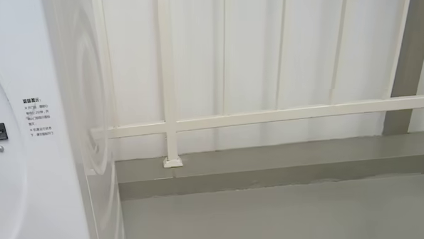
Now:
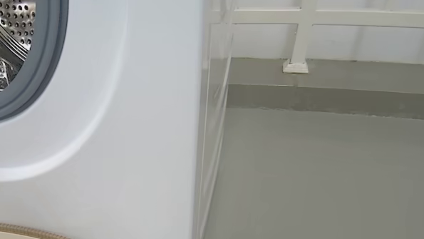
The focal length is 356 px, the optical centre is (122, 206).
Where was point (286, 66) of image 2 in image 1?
[165, 163]
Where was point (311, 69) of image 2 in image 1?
[185, 162]
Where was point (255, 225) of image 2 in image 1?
out of view
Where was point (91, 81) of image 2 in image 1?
[6, 208]
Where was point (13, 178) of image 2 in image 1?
out of view
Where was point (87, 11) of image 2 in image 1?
out of view
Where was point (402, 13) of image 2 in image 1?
[237, 115]
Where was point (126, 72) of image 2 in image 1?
[30, 200]
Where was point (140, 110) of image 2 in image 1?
[44, 223]
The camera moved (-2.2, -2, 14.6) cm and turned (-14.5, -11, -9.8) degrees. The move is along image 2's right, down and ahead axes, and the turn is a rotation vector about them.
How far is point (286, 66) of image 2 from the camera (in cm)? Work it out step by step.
Match in image 1: (165, 163)
Lens distortion: small
With the camera's turn undone = (165, 163) rotated by (14.5, 11, 9.8) degrees = (258, 78)
Shift in x = 258 - 286 = -28 px
Pixels from centre = 258 - 122 = 136 px
Depth = (focal length * move right - pixels from centre * move ahead) / shift = (356 * (-2.2) - 136 * 14.6) / (-28) = (-783.2 - 1985.6) / (-28) = -2768.8 / (-28) = 98.9 cm
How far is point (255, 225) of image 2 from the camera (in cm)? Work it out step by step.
Match in image 1: out of view, so can't triangulate
Depth: about 65.4 cm
